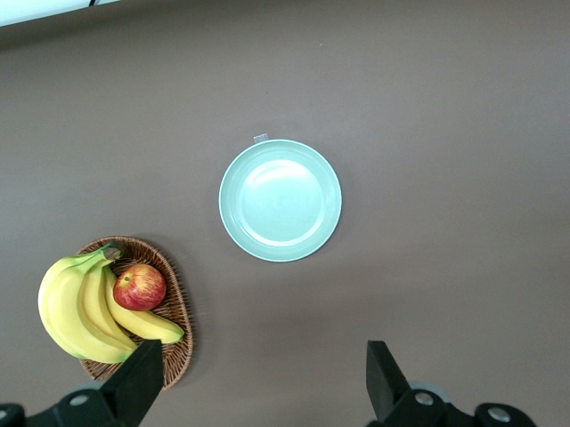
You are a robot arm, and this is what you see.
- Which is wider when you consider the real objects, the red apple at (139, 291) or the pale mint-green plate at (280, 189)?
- the pale mint-green plate
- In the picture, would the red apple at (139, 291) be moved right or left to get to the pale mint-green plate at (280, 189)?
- right
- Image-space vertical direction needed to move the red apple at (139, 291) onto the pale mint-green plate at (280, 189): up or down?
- up
